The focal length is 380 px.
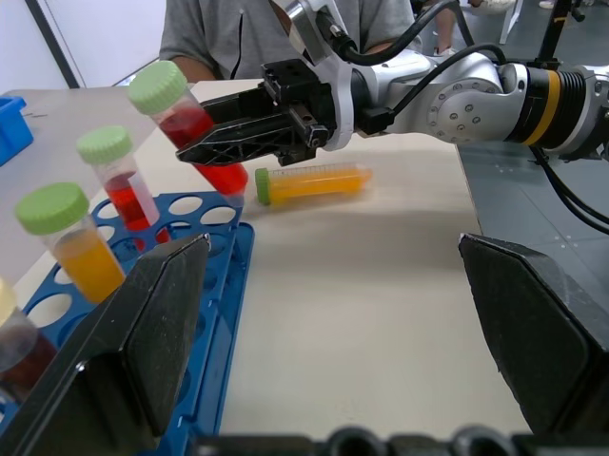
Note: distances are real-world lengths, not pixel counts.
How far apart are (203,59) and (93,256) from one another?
2.695ft

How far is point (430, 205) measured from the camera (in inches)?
13.31

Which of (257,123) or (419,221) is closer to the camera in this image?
(257,123)

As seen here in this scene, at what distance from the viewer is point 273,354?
24.5 cm

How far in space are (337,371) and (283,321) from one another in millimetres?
54

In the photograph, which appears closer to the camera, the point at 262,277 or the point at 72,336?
the point at 72,336

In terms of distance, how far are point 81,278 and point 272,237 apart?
6.03 inches

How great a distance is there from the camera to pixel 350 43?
0.760 feet

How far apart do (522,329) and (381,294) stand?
7.88 inches

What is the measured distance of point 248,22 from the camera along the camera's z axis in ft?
2.640

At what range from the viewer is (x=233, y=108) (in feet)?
0.955

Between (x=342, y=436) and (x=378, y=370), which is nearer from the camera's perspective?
(x=342, y=436)

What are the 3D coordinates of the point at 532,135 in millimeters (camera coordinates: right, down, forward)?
(175, -70, 281)

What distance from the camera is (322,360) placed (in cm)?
23.8

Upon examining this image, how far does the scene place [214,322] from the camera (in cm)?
21.5

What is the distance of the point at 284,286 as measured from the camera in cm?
28.8

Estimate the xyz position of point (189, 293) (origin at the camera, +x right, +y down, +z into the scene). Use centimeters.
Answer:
(-2.5, 1.5, 8.5)

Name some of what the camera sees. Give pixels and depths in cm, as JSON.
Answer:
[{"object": "loose orange tube", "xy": [310, 183], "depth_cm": 36.5}]
